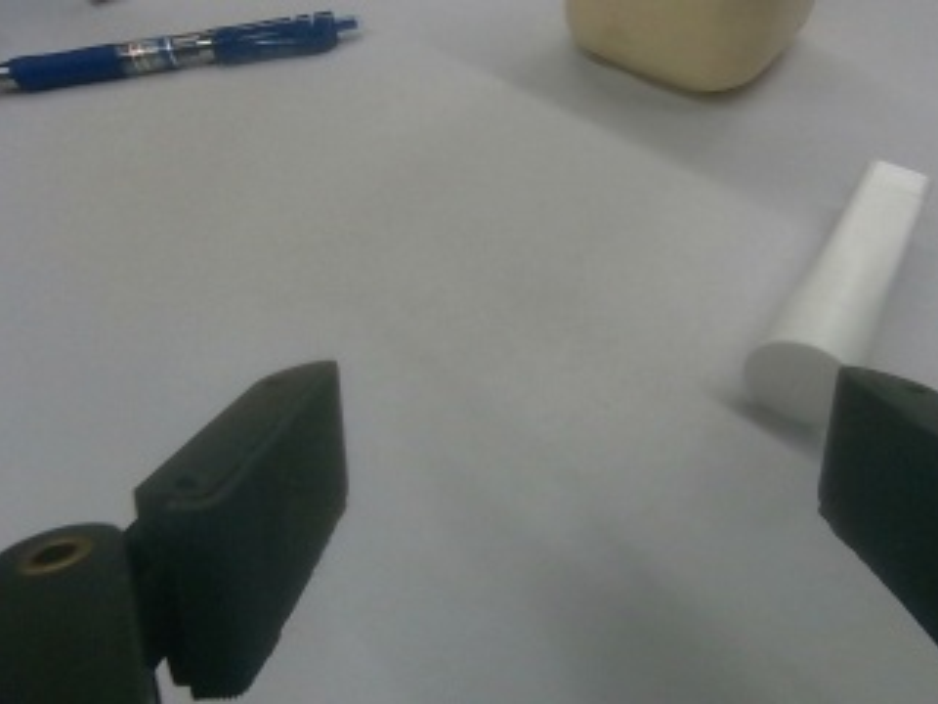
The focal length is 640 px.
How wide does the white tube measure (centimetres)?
Approx. 2.0 cm

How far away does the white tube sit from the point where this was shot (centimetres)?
Approx. 15.6 cm

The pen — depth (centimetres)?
Approx. 25.2 cm

